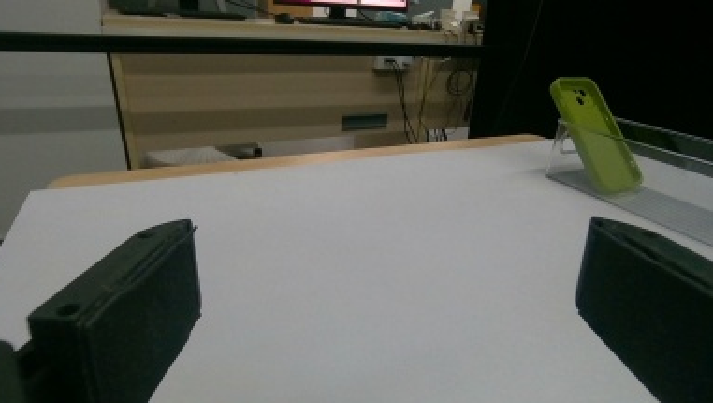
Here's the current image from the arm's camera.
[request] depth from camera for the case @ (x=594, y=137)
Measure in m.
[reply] ~0.464 m
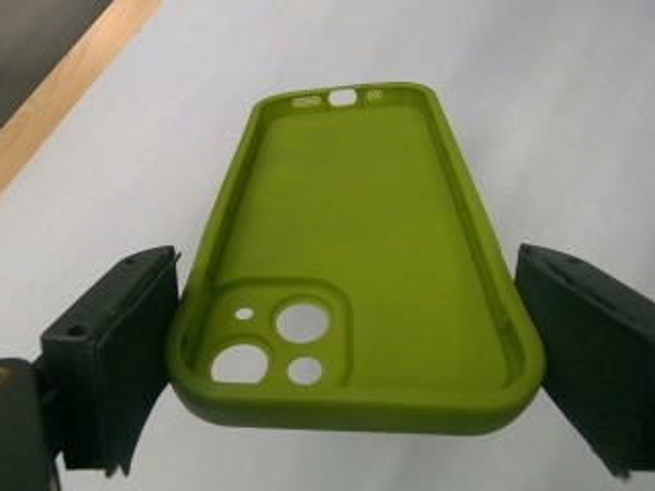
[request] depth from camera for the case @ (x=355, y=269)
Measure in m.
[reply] ~0.103 m
